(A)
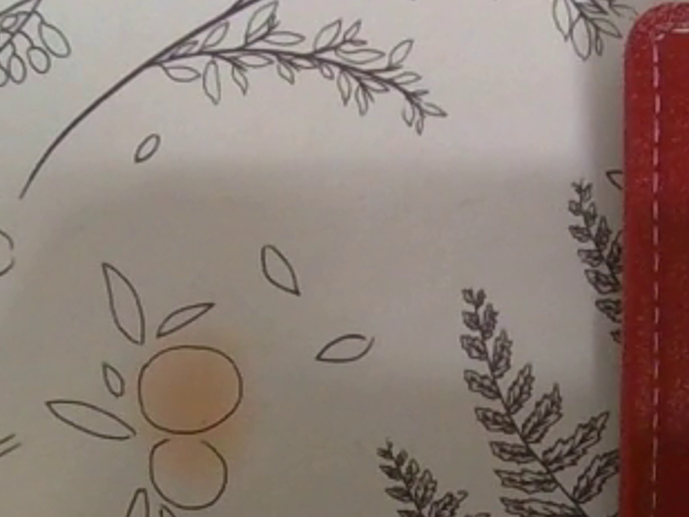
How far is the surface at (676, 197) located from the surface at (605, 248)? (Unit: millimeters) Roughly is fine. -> 11 mm
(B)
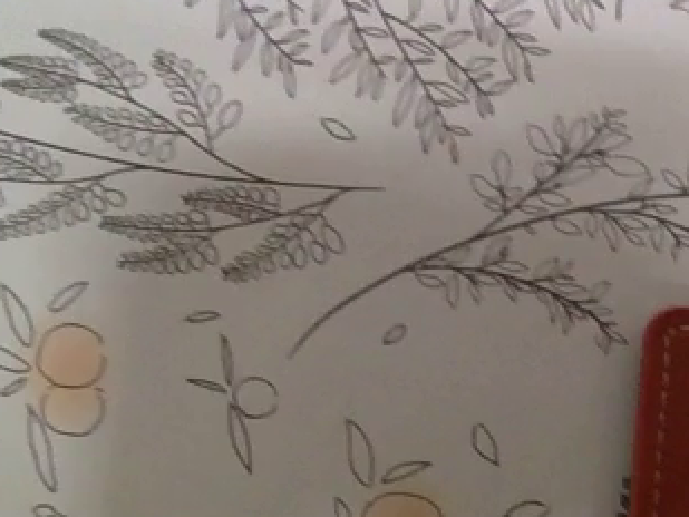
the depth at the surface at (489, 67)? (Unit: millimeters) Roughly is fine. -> 139 mm
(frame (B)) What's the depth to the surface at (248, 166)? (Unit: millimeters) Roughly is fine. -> 142 mm
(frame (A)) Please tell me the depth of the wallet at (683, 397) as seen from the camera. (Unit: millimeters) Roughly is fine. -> 93 mm
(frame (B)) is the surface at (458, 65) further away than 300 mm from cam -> No
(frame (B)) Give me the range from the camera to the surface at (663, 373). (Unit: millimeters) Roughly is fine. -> 131 mm
